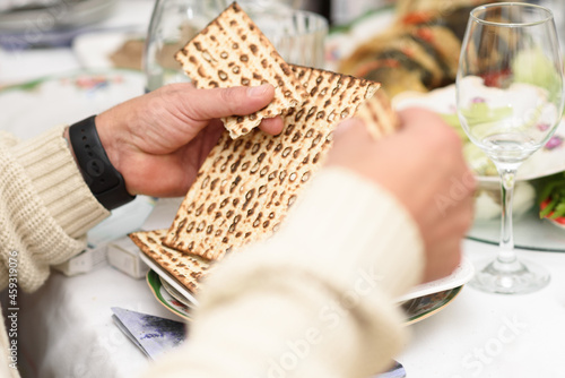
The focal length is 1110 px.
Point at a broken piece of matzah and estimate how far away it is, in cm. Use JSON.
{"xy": [263, 169], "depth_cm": 81.7}
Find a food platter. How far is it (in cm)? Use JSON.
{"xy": [409, 302], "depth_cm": 74.7}
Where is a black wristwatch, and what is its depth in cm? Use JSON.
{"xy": [97, 165], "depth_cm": 90.6}
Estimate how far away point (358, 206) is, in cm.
58.6
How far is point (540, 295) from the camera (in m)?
0.81
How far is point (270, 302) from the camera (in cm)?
57.9
